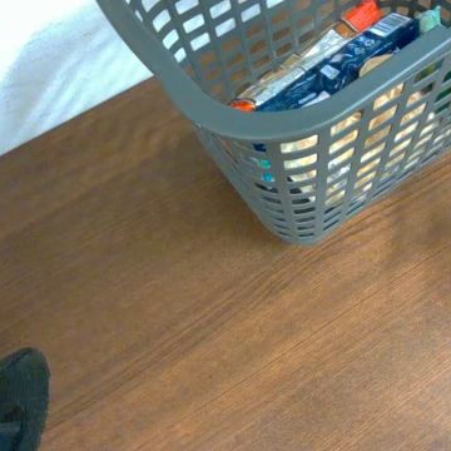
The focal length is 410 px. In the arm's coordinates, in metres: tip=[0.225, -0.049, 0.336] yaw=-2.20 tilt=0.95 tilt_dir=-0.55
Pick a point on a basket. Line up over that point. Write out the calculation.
Basket: pixel (192, 48)
Where the gripper would land: (312, 424)
Offset right in the picture: about -0.117 m
Offset up in the picture: about 0.381 m
Picture right, in the arm's axes = (cos(yaw), sin(yaw)) = (cos(-2.20), sin(-2.20)) = (-0.589, -0.808)
Picture up, in the arm's axes = (-sin(yaw), cos(yaw)) = (0.808, -0.589)
Move = offset right * picture right + offset up * picture up = -0.117 * (-0.589, -0.808) + 0.381 * (0.808, -0.589) = (0.377, -0.130) m
New position = tip + move = (0.225, -0.049) + (0.377, -0.130) = (0.602, -0.179) m
Length of the move = sqrt(0.377^2 + (-0.130)^2) = 0.399 m
Lined up to begin with (within 0.02 m)? 0.399 >= 0.02, so no
